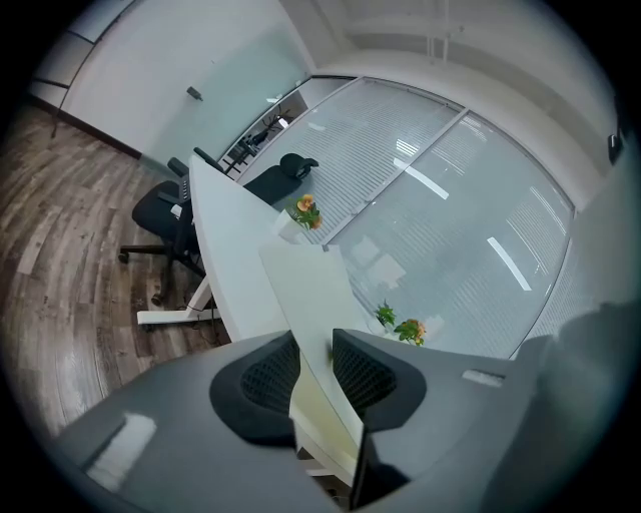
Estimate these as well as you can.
depth at the surface at (420, 216) - 61.9 centimetres.
viewer distance to the surface at (414, 324) - 43.6 centimetres.
the surface at (409, 154) camera distance - 67.9 centimetres.
the surface at (447, 315) vs the surface at (271, 232) farther - The surface at (447, 315).
direct distance the surface at (409, 154)–the surface at (420, 216) - 39.1 centimetres.
range to the surface at (450, 323) - 49.3 centimetres.
the surface at (307, 239) camera depth - 76.5 centimetres.
